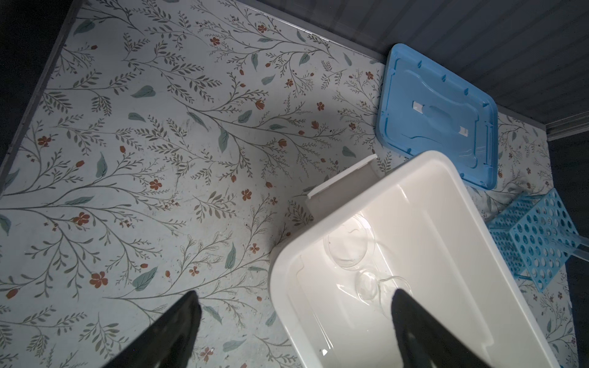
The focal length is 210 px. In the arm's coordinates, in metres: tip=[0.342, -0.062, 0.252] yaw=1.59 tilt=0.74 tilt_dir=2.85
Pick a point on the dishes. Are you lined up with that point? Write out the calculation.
Dishes: at (348, 245)
Where the gripper would land if lowered straight down: (268, 277)
Error right in the picture ≈ 0.171 m
Error up in the picture ≈ 0.014 m
Picture right, in the arm's axes = (cos(yaw), sin(yaw)) = (cos(1.59), sin(1.59)) = (-0.019, 1.000)
Picture up, in the arm's axes = (-sin(yaw), cos(yaw)) = (-1.000, -0.019)
Move = error right × picture right + error up × picture up = 0.171 × (-0.019, 1.000) + 0.014 × (-1.000, -0.019) = (-0.017, 0.171) m
Goal = tip + move = (0.342, -0.062) + (-0.017, 0.171) = (0.325, 0.109) m
Length of the move = √((-0.017)² + 0.171²) = 0.172 m
Lined up (within 0.02 m)? 0.172 ≥ 0.02, so no
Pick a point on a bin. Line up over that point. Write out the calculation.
Bin: at (446, 204)
Where the gripper would land if lowered straight down: (268, 277)
Error right in the picture ≈ 0.210 m
Error up in the picture ≈ 0.063 m
Picture right, in the arm's axes = (cos(yaw), sin(yaw)) = (cos(1.59), sin(1.59)) = (-0.019, 1.000)
Picture up, in the arm's axes = (-sin(yaw), cos(yaw)) = (-1.000, -0.019)
Move = error right × picture right + error up × picture up = 0.210 × (-0.019, 1.000) + 0.063 × (-1.000, -0.019) = (-0.067, 0.209) m
Goal = tip + move = (0.342, -0.062) + (-0.067, 0.209) = (0.275, 0.147) m
Length of the move = √((-0.067)² + 0.209²) = 0.219 m
Lined up already (within 0.02 m)? 0.219 ≥ 0.02, so no
